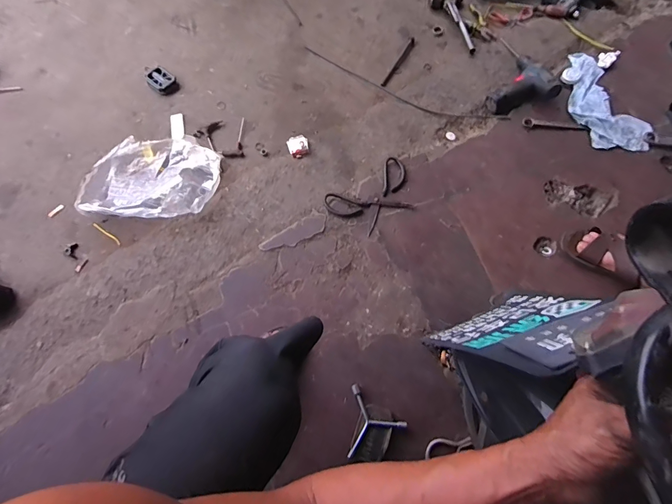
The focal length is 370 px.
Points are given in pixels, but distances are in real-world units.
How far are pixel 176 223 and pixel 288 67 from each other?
0.601m

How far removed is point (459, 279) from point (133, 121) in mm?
994

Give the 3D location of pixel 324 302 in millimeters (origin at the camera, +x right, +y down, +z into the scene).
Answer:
(-25, 115, 828)

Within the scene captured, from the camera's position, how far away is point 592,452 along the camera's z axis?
26.8 centimetres

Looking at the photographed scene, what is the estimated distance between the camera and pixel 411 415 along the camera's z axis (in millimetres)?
745

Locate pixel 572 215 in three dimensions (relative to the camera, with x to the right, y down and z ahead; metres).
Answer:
(0.579, -0.089, 0.900)

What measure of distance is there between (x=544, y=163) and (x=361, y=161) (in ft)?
1.552

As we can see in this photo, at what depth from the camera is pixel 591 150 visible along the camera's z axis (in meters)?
0.967

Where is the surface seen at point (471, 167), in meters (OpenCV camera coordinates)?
(0.354, -0.221, 0.961)

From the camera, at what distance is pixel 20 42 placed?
1.197 m

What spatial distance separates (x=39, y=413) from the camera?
0.734 m

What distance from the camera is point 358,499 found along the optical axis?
30.9cm

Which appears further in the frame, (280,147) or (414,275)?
(280,147)

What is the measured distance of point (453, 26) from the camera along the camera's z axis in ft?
3.849

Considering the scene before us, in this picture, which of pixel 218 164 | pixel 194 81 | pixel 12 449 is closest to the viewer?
pixel 12 449

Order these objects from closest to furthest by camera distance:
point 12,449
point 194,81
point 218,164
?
point 12,449
point 218,164
point 194,81

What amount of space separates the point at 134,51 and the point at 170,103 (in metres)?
0.255

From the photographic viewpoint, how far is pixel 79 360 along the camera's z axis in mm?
769

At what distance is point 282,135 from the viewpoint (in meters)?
1.030

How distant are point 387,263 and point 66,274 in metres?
0.776

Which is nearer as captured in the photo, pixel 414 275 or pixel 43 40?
pixel 414 275

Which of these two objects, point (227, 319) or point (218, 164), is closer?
point (227, 319)

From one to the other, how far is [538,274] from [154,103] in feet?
3.743
